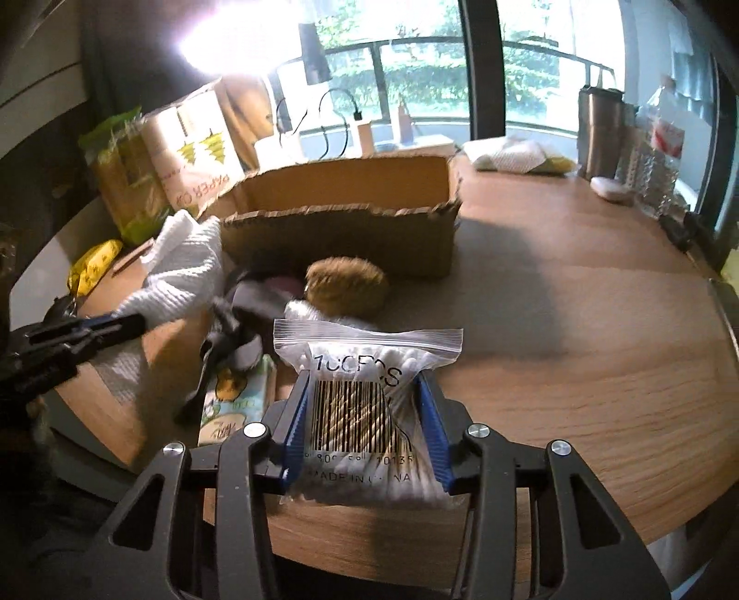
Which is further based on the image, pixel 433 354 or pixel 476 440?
pixel 433 354

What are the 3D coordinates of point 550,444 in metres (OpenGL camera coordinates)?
(0.056, -0.043, -0.064)

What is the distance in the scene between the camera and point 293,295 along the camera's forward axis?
206 mm

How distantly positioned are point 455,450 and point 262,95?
615 millimetres

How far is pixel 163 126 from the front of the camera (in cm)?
30.6

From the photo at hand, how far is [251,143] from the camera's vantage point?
1.683 feet

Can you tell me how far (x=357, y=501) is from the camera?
8.6 centimetres

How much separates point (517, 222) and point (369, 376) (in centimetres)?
26.5

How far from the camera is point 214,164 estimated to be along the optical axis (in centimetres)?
39.1

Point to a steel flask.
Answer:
(601, 134)

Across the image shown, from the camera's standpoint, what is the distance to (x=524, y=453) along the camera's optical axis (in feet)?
0.215

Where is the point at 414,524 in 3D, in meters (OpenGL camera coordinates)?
(0.026, -0.116, -0.113)

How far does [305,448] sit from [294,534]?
0.080 m

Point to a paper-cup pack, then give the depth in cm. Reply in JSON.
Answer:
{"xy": [194, 157], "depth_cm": 36.3}

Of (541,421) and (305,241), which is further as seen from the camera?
(305,241)

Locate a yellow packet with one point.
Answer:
(93,268)

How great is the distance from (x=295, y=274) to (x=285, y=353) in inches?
4.86

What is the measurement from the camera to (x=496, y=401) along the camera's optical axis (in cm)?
15.3

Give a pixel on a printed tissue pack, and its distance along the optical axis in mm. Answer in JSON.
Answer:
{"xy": [236, 402], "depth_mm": 152}

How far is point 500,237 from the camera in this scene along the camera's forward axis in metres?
0.261

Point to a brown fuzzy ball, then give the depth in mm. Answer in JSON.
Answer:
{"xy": [347, 286], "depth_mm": 168}

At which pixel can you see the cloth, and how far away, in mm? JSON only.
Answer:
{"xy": [185, 268], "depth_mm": 190}

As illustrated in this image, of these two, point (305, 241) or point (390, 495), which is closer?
point (390, 495)
